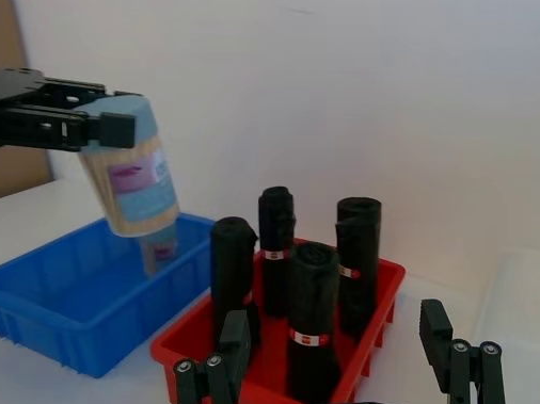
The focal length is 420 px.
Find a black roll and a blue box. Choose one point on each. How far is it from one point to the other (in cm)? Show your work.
Black roll: at (313, 373), depth: about 36.2 cm
Blue box: at (76, 301), depth: about 52.4 cm
Offset in the image plane: about 30.3 cm
Depth offset = 52.4 - 36.2 = 16.2 cm
Straight-line distance = sqrt(offset in the image plane^2 + depth offset^2) = sqrt(30.3^2 + 16.2^2) = 34.4 cm
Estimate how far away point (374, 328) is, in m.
0.405
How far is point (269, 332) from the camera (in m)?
0.489
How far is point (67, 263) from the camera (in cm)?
53.4
